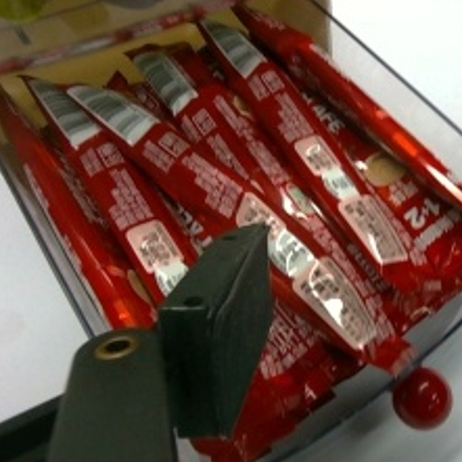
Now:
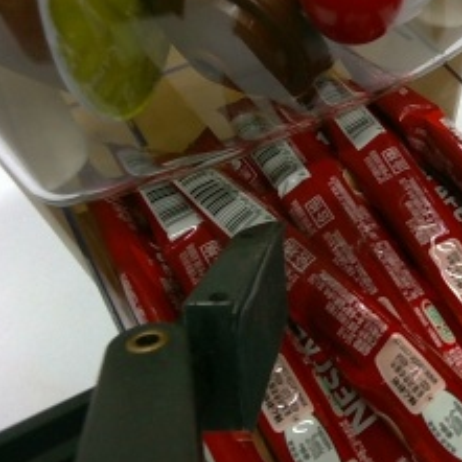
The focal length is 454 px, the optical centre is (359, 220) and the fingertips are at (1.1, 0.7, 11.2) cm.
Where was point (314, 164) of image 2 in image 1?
[202, 86]
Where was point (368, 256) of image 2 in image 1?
[243, 152]
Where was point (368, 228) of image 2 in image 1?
[246, 133]
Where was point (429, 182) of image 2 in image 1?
[308, 104]
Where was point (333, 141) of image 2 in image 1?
[225, 74]
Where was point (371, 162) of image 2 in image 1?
[253, 84]
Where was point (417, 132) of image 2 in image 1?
[293, 60]
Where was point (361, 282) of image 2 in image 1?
[234, 170]
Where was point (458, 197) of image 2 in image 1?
[333, 112]
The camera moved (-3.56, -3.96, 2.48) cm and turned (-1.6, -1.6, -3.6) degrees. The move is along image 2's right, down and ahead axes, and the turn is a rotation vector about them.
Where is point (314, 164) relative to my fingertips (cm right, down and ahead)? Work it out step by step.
In image 1: (202, 86)
Lens distortion: small
Corrected for the turn = (202, 86) rotated by (1.6, 1.6, 3.6) degrees = (224, 64)
Disparity in y = 64 − 164 = -100 px
Pixels from centre = 64 − 220 = -156 px
Depth = (focal length × move down − pixels from centre × move ahead) / disparity = (454 × (-3.96) − (-156) × 2.48) / (-100) = (-1797.84 − (-386.88)) / (-100) = -1410.96 / (-100) = 14.1 cm
Right of the camera = (x − centre x) × depth / focal length = (314 − 359) × 14.1 / 454 = -1.4 cm
Down from the camera = (y − centre y) × depth / focal length = (164 − 220) × 14.1 / 454 = -1.7 cm
Offset = (right, down, depth) − fingertips = (-1.4, -1.7, 14.1) − (1.1, 0.7, 11.2) = (-2.5, -2.4, 2.9) cm
Would the fingertips close on that exact spot? no
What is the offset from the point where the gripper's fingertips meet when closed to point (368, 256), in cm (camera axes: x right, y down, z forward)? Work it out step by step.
In image 1: (243, 152)
Lens distortion: small
Corrected for the turn = (243, 152) rotated by (1.6, 1.6, 3.6) degrees = (261, 133)
Disparity in y = 133 − 256 = -123 px
Pixels from centre = 133 − 220 = -87 px
Depth = (focal length × move down − pixels from centre × move ahead) / disparity = (454 × (-3.96) − (-87) × 2.48) / (-123) = (-1797.84 − (-215.76)) / (-123) = -1582.08 / (-123) = 12.9 cm
Right of the camera = (x − centre x) × depth / focal length = (368 − 359) × 12.9 / 454 = 0.3 cm
Down from the camera = (y − centre y) × depth / focal length = (256 − 220) × 12.9 / 454 = 1.0 cm
Offset = (right, down, depth) − fingertips = (0.3, 1.0, 12.9) − (1.1, 0.7, 11.2) = (-0.8, 0.3, 1.7) cm
Would the fingertips close on that exact spot? maybe
